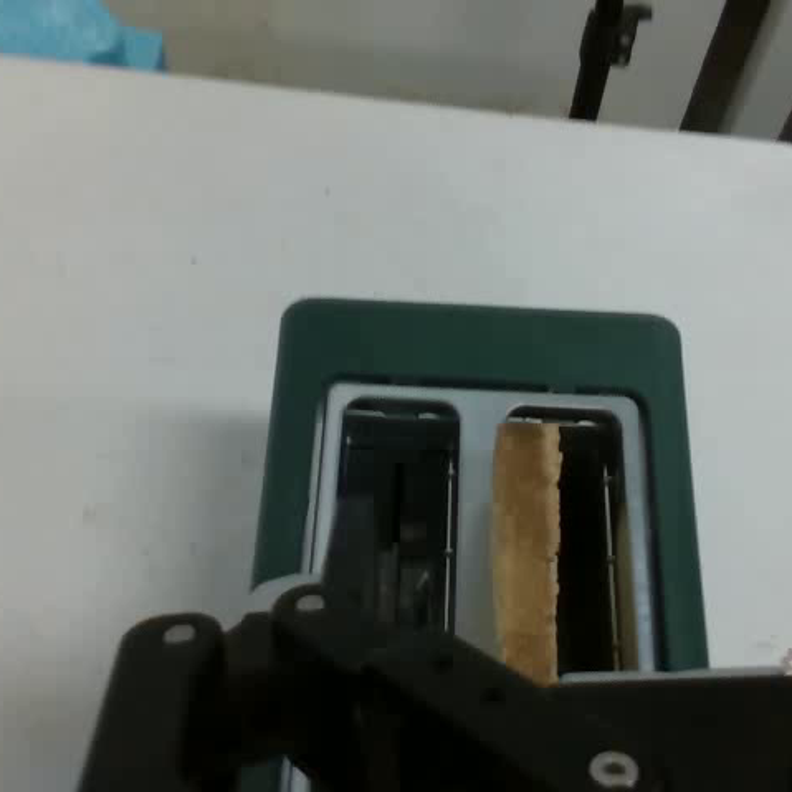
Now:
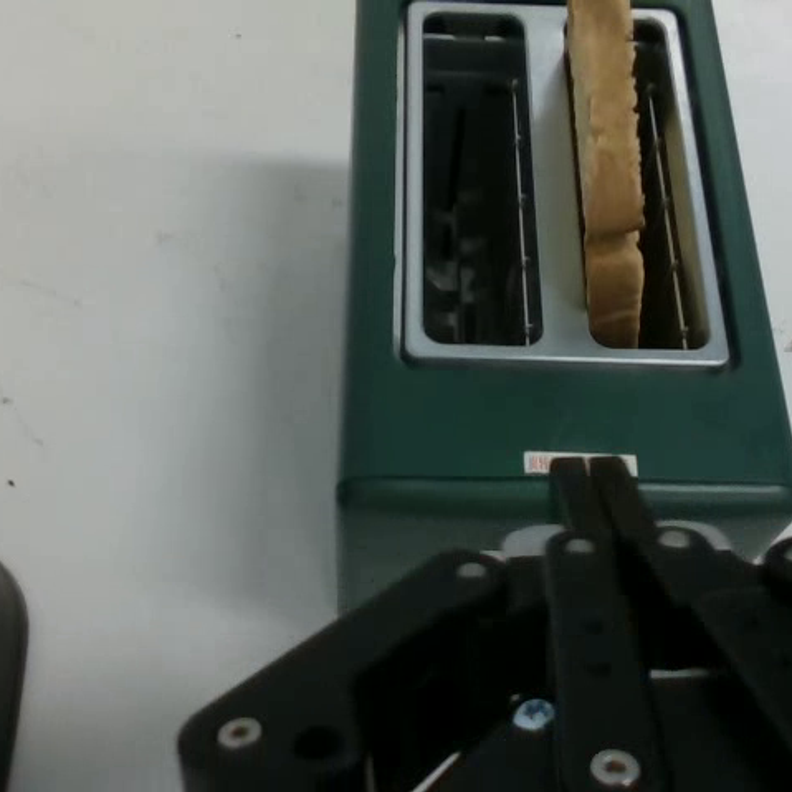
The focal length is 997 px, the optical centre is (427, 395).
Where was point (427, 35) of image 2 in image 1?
[353, 413]
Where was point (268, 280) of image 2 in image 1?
[201, 565]
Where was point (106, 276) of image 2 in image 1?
[22, 560]
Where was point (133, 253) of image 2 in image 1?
[54, 530]
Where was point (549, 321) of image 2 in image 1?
out of view
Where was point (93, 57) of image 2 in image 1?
[33, 284]
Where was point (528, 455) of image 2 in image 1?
out of view
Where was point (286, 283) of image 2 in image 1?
[221, 570]
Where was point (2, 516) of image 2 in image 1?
out of view
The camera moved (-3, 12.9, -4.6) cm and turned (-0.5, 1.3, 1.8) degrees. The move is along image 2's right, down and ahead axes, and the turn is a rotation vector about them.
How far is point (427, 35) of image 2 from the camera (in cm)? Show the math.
Same point in image 1: (353, 413)
Lens distortion: small
Without the rotation = (353, 413) rotated by (0.5, -1.3, -1.8) degrees = (331, 407)
Shift in y = 407 - 35 = 372 px
Pixels from centre = 407 - 395 = 12 px
Depth = (focal length * move down - pixels from centre * move ahead) / shift = (997 * 12.9 - 12 * (-4.6)) / 372 = (12861.3 - (-55.2)) / 372 = 12916.5 / 372 = 34.7 cm
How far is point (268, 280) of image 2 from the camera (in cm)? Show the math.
Same point in image 1: (201, 565)
Lens distortion: small
Without the rotation = (201, 565) rotated by (0.5, -1.3, -1.8) degrees = (183, 564)
Shift in y = 564 - 280 = 284 px
Pixels from centre = 564 - 395 = 169 px
Depth = (focal length * move down - pixels from centre * move ahead) / shift = (997 * 12.9 - 169 * (-4.6)) / 284 = (12861.3 - (-777.4)) / 284 = 13638.7 / 284 = 48.0 cm
